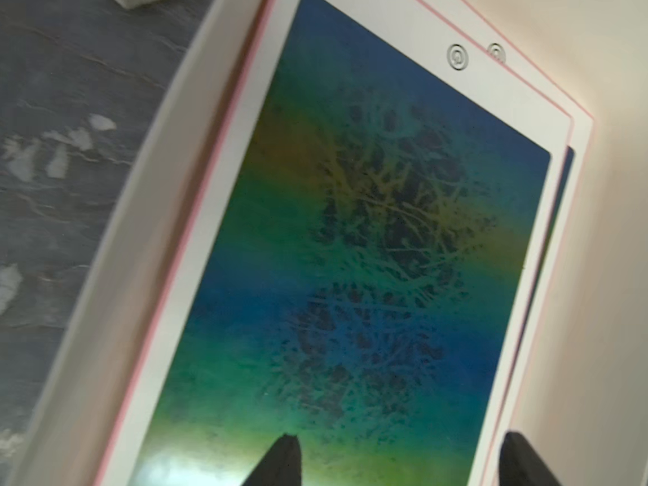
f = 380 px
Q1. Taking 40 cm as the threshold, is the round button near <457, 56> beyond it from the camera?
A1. no

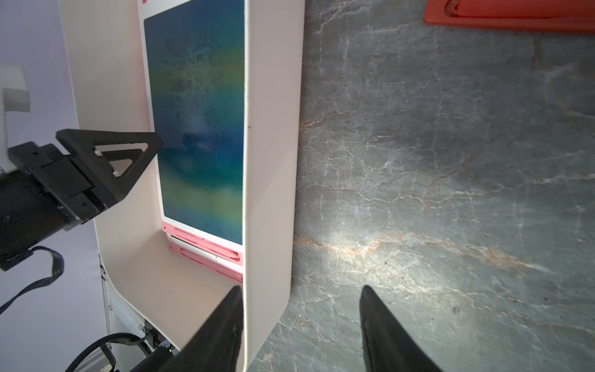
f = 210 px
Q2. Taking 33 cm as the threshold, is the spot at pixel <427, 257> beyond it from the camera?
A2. no

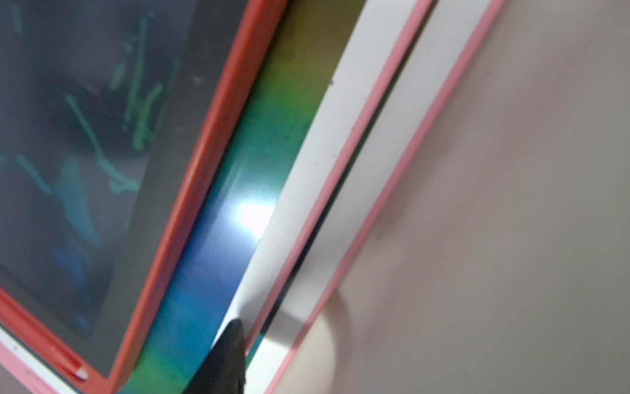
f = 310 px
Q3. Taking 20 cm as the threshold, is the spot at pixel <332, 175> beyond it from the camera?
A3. no

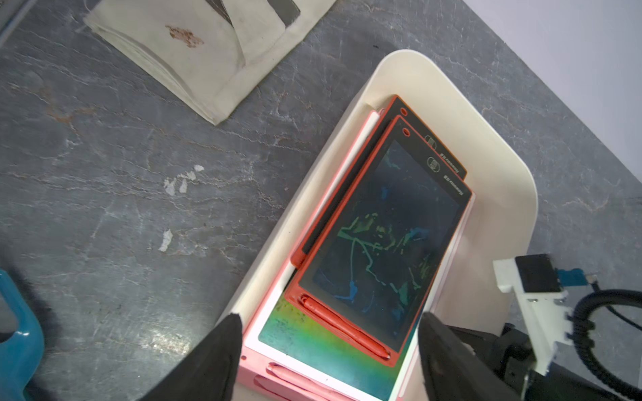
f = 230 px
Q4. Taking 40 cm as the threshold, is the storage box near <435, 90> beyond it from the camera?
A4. no

